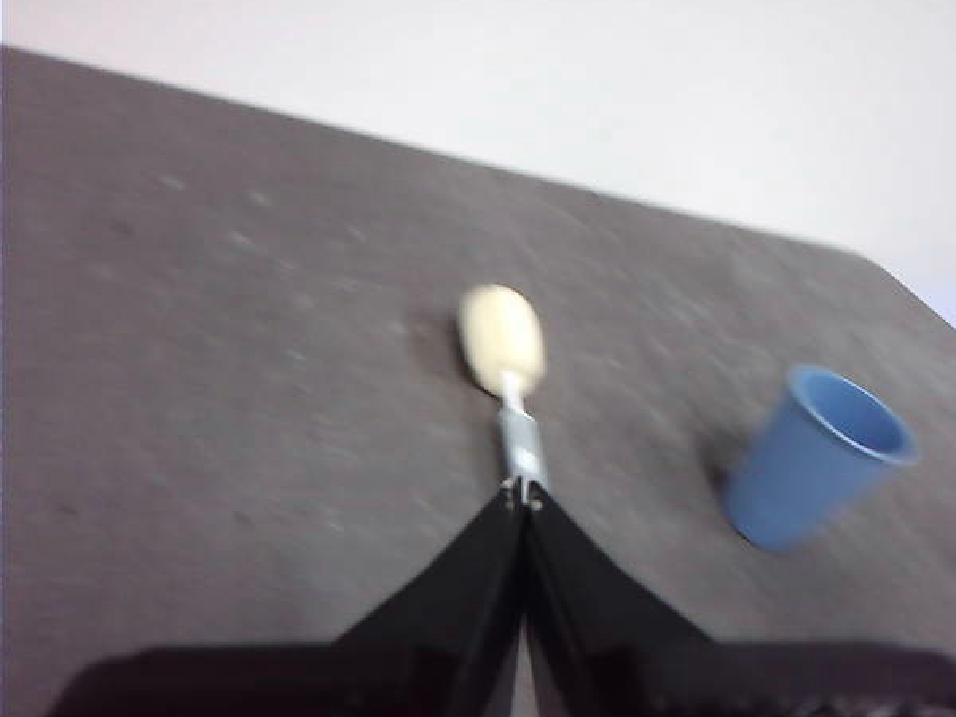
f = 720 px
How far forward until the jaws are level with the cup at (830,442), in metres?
0.272 m.
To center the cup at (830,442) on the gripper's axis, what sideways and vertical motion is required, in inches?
Go 7.2 in to the right and 4.9 in down.
